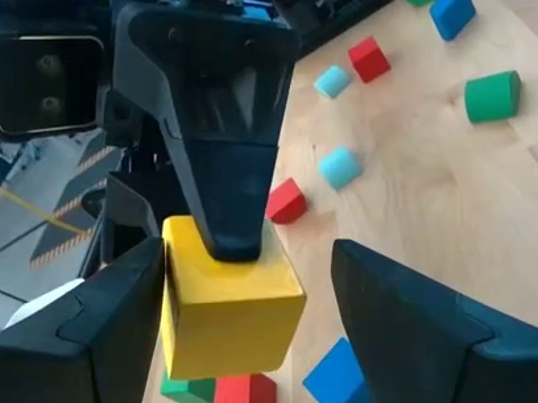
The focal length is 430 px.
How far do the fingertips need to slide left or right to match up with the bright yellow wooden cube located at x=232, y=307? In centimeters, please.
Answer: 0.6 to the left
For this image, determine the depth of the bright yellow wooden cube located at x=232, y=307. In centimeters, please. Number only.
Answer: 9.6
